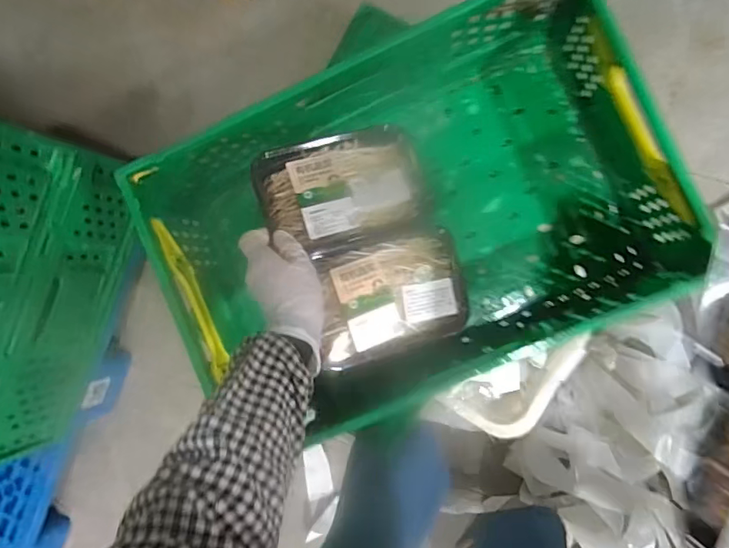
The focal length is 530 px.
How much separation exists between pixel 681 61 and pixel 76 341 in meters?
1.436

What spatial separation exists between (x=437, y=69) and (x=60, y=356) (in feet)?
2.980

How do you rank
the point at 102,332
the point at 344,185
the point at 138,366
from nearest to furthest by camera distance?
the point at 344,185, the point at 102,332, the point at 138,366

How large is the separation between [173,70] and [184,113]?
100 mm

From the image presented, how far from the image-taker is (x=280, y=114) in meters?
0.671

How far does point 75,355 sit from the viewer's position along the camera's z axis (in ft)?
3.705

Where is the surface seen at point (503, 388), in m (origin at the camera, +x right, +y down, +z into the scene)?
(0.227, 0.185, 0.845)

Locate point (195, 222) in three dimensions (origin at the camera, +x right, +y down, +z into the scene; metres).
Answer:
(-0.250, -0.077, 0.802)

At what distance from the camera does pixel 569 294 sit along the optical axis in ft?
2.491

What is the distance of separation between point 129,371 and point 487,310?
948 mm

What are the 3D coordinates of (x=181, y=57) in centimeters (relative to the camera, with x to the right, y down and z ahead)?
(-43.0, -51.4, 126.7)

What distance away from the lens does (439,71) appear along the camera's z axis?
2.520 feet

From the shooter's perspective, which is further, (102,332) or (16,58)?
(16,58)

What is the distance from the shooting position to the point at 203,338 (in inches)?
27.19

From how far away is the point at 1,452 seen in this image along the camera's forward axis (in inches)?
40.96

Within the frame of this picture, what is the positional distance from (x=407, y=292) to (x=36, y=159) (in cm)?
65.1

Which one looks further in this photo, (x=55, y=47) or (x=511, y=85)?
(x=55, y=47)

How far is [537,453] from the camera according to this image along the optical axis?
3.636ft

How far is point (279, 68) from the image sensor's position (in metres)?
1.285

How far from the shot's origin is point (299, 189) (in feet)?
1.834

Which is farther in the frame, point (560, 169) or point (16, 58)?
point (16, 58)

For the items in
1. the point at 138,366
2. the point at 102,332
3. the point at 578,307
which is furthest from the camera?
the point at 138,366

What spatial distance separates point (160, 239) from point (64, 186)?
0.368 meters
